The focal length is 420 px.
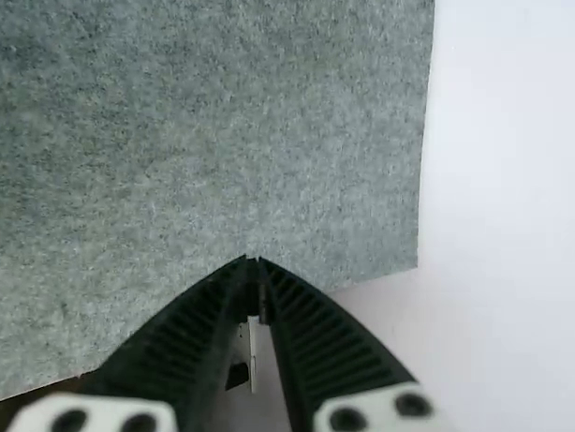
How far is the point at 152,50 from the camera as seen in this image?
25.7 cm

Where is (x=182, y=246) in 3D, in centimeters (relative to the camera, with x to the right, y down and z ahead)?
(-7.3, 2.2, 29.6)

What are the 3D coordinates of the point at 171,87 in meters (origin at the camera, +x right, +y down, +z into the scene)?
(-0.073, -0.081, 0.268)

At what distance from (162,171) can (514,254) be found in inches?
13.51

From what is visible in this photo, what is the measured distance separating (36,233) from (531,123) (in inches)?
15.98

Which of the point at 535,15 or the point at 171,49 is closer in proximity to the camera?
the point at 171,49

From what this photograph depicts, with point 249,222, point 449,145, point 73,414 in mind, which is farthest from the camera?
point 449,145

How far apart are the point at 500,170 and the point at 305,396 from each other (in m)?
0.398

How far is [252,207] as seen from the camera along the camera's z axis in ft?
1.069

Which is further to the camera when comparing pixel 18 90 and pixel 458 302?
pixel 458 302

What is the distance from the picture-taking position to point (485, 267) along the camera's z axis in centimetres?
44.4

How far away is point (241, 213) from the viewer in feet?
1.050

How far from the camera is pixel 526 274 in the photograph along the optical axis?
1.363 feet

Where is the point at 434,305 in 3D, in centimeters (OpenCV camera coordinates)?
(17.1, 10.3, 49.5)

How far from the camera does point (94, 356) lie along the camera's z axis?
283 millimetres

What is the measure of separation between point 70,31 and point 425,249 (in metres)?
0.404

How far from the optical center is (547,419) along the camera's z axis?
0.423 m

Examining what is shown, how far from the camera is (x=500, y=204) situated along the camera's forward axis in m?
0.422

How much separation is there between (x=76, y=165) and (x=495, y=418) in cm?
47.9

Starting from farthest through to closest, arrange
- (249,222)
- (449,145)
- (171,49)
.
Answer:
(449,145) > (249,222) > (171,49)

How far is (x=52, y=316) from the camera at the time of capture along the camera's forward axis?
10.33 inches

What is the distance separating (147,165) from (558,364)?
1.349 ft
